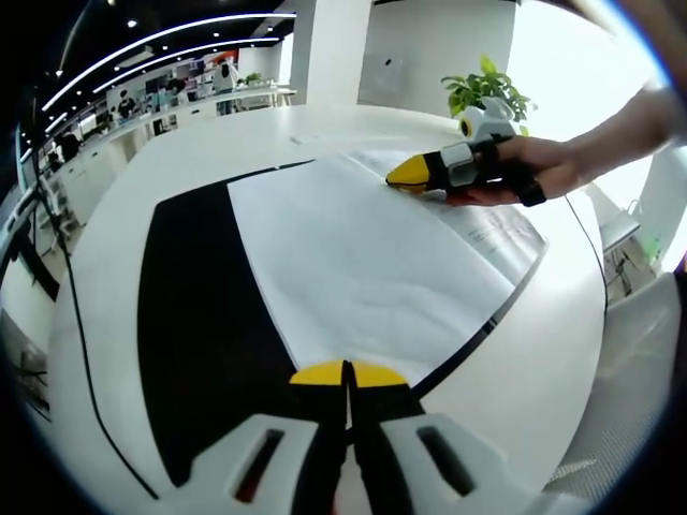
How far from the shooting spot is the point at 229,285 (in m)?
0.153

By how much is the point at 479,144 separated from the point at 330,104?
3.003 feet

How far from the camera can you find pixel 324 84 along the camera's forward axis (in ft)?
7.019

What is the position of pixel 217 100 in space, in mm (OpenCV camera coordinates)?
(-1212, -1472, 1479)

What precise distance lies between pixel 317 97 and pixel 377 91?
1.100 m

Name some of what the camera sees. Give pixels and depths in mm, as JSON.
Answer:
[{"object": "blank page", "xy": [365, 259], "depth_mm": 183}, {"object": "folder", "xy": [194, 323], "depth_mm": 126}, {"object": "potted plant", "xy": [488, 90], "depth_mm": 534}]

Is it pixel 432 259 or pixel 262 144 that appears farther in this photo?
pixel 262 144

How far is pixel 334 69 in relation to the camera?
203.3 cm

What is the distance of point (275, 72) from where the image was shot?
4.370 metres

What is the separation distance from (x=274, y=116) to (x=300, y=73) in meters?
2.331

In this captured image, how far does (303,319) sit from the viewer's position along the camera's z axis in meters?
0.141

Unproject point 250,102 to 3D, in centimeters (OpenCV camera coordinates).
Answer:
(-168.1, -271.2, 301.9)

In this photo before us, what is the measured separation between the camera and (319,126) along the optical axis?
1.682 feet

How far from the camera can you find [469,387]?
11.4cm

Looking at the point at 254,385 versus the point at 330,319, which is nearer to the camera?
the point at 254,385

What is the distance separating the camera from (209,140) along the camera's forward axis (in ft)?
1.398

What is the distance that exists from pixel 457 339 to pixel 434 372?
0.031 m
